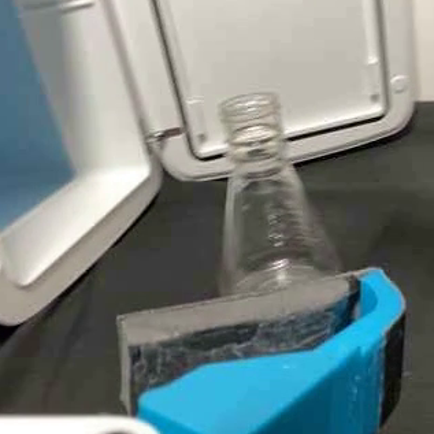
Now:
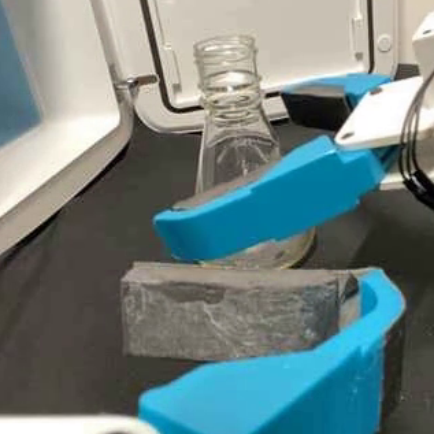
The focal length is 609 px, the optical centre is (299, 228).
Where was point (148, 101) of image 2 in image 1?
[175, 152]
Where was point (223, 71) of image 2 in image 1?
[248, 126]
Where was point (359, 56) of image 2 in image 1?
[375, 98]
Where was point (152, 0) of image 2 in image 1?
[176, 58]
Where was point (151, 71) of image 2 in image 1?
[177, 124]
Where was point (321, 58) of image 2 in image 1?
[338, 101]
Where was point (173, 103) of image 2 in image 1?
[199, 152]
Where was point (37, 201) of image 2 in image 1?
[75, 254]
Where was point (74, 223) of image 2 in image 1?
[111, 274]
